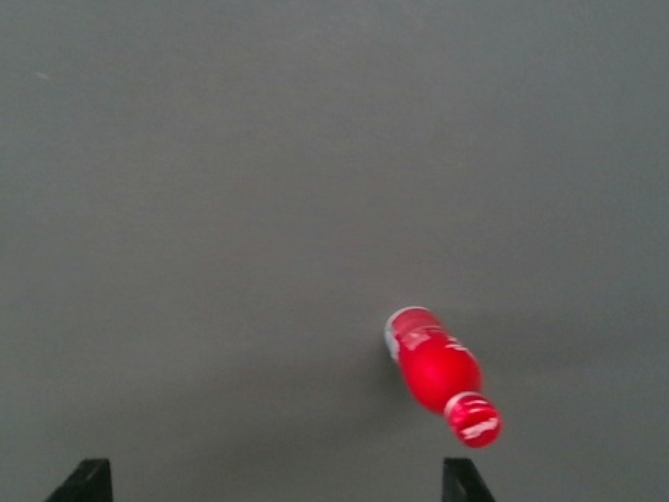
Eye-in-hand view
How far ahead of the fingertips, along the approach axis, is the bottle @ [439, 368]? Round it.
9 inches in the pointing direction.
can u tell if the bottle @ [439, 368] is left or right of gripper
Should be right.
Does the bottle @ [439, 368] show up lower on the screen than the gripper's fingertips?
No.
